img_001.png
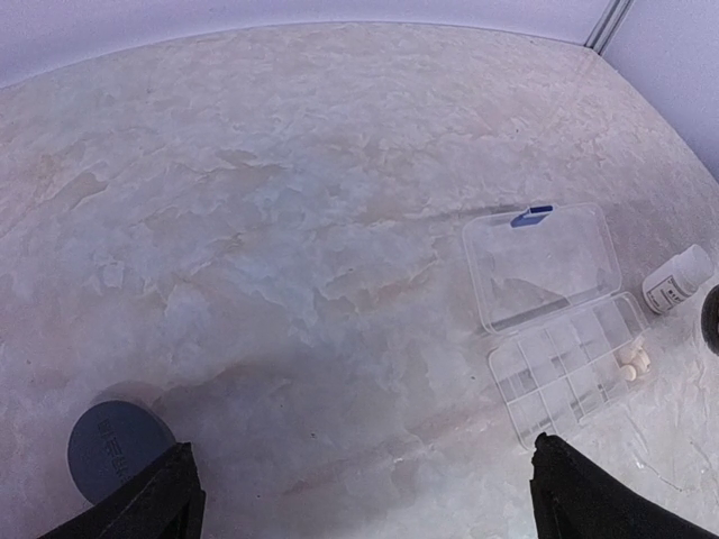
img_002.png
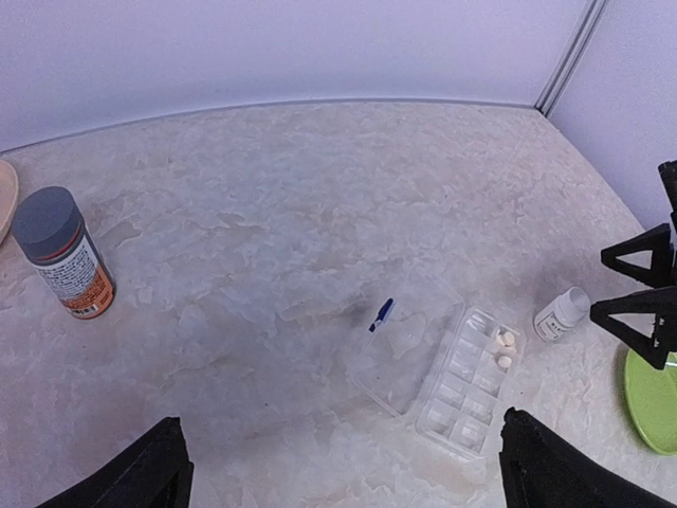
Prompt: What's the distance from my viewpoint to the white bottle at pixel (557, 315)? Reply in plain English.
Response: That's 12.3 in.

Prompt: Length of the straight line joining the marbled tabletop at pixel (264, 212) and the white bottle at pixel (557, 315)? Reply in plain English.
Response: Roughly 12.1 in.

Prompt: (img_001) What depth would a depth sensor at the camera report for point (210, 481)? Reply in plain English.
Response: I'd say 6.0 in.

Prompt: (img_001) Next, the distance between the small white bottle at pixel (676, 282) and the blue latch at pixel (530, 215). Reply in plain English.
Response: They're about 5.4 in apart.

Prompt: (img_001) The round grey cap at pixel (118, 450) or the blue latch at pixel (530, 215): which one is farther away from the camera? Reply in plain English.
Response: The blue latch is more distant.

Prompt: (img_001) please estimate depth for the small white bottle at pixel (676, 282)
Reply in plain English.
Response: Somewhere near 9.1 in.

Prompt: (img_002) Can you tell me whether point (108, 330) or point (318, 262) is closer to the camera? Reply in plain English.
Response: Point (108, 330) is nearer.

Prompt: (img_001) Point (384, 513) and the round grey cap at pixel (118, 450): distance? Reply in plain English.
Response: Close to 4.8 in.

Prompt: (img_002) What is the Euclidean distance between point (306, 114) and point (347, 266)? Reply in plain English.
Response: Estimated: 10.0 in.

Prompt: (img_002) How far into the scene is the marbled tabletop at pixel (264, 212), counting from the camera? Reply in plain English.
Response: Estimated at 14.6 in.

